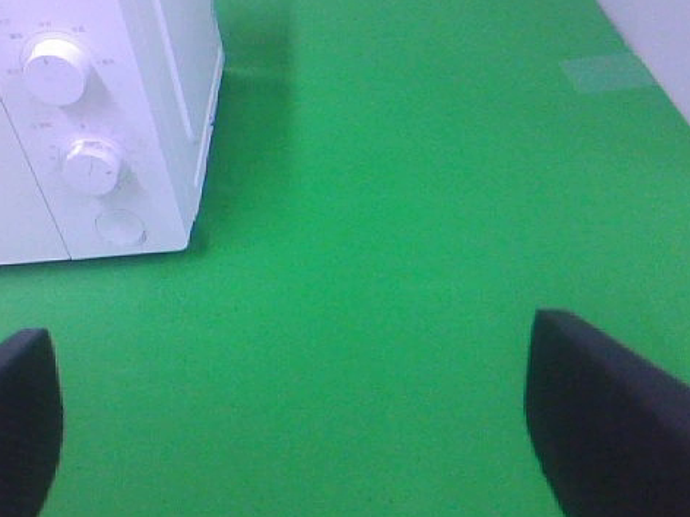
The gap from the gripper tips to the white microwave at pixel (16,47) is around 15 inches.
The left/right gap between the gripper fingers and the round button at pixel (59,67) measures 5 inches left.
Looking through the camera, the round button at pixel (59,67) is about 17 inches away.
